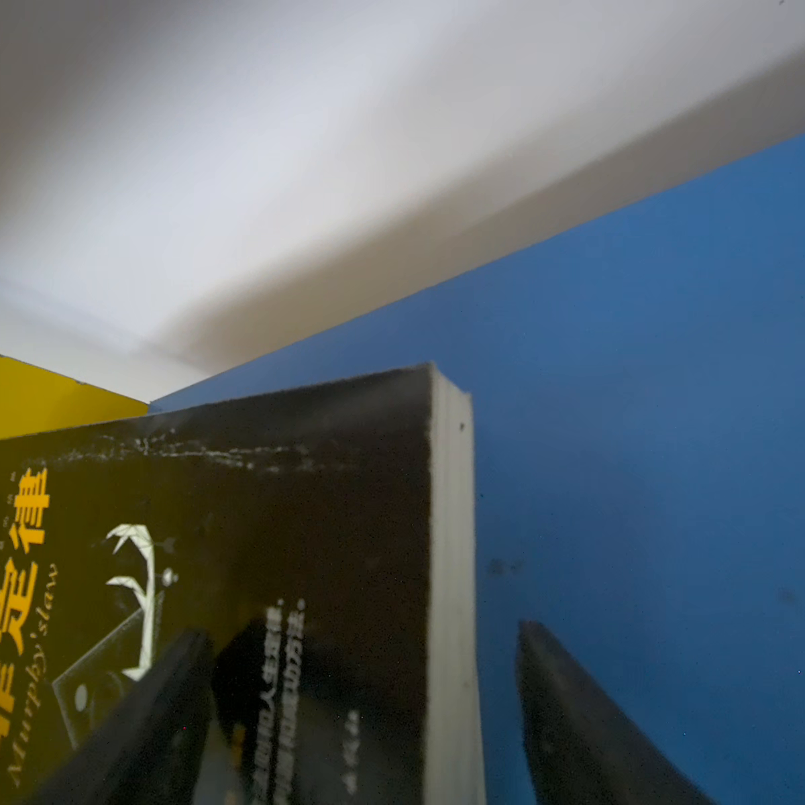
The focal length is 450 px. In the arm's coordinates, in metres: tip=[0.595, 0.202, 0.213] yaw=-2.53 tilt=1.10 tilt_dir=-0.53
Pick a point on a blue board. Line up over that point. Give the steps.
Blue board: pixel (734, 364)
Where the gripper would land: (351, 650)
Error right in the picture: about 0.080 m
Error up in the picture: about 0.057 m
Picture right, in the arm's axes = (cos(yaw), sin(yaw)) = (cos(-2.53), sin(-2.53)) = (-0.819, -0.574)
Picture up, in the arm's axes = (-sin(yaw), cos(yaw)) = (0.574, -0.819)
Move = error right * picture right + error up * picture up = 0.080 * (-0.819, -0.574) + 0.057 * (0.574, -0.819) = (-0.033, -0.093) m
Goal = tip + move = (0.595, 0.202) + (-0.033, -0.093) = (0.562, 0.109) m
Distance to move = sqrt((-0.033)^2 + (-0.093)^2) = 0.099 m
Lined up before the move (within 0.02 m)? 0.099 >= 0.02, so no
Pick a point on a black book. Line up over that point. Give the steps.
Black book: pixel (265, 524)
Where the gripper would land: (351, 650)
Error right in the picture: about -0.008 m
Error up in the picture: about 0.023 m
Picture right, in the arm's axes = (cos(yaw), sin(yaw)) = (cos(-2.53), sin(-2.53)) = (-0.819, -0.574)
Picture up, in the arm's axes = (-sin(yaw), cos(yaw)) = (0.574, -0.819)
Move = error right * picture right + error up * picture up = -0.008 * (-0.819, -0.574) + 0.023 * (0.574, -0.819) = (0.020, -0.014) m
Goal = tip + move = (0.595, 0.202) + (0.020, -0.014) = (0.615, 0.188) m
Distance to move = sqrt(0.020^2 + (-0.014)^2) = 0.024 m
Lined up before the move (within 0.02 m)? 0.024 >= 0.02, so no
